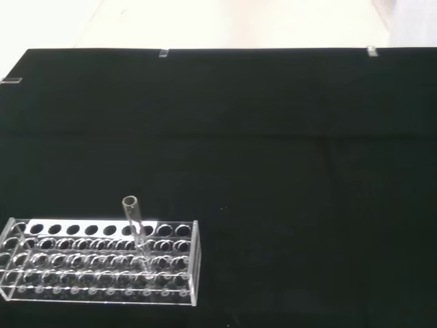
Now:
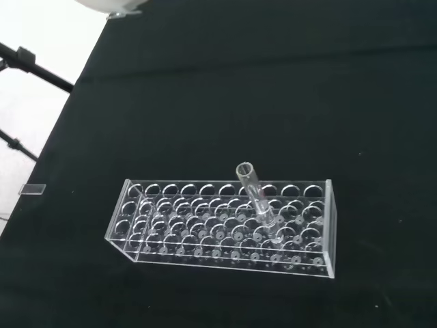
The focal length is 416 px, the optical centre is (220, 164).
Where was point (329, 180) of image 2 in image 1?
[196, 221]
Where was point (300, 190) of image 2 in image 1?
[172, 228]
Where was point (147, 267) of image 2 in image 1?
[20, 306]
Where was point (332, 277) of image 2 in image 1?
[194, 304]
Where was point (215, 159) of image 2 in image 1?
[98, 208]
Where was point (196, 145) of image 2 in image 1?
[81, 196]
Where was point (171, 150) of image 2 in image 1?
[56, 199]
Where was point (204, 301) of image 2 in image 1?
out of view
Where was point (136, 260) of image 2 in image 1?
[9, 297]
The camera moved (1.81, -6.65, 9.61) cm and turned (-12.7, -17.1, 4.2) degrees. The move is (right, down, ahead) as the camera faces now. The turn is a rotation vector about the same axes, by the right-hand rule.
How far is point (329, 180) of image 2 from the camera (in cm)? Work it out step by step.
Match in image 1: (196, 221)
Lens distortion: small
Without the rotation = (196, 221) rotated by (12.7, 17.1, -4.2) degrees = (323, 125)
Parallax in y = 125 − 180 = -55 px
Pixels from centre = 125 − 164 = -39 px
Depth = (focal length × move down − pixels from centre × move ahead) / parallax = (416 × (-6.65) − (-39) × 9.61) / (-55) = (-2766.4 − (-374.79)) / (-55) = -2391.61 / (-55) = 43.5 cm
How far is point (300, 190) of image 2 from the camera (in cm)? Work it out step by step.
Match in image 1: (172, 228)
Lens distortion: small
Without the rotation = (172, 228) rotated by (12.7, 17.1, -4.2) degrees = (299, 134)
Parallax in y = 134 − 190 = -56 px
Pixels from centre = 134 − 164 = -30 px
Depth = (focal length × move down − pixels from centre × move ahead) / parallax = (416 × (-6.65) − (-30) × 9.61) / (-56) = (-2766.4 − (-288.3)) / (-56) = -2478.1 / (-56) = 44.3 cm
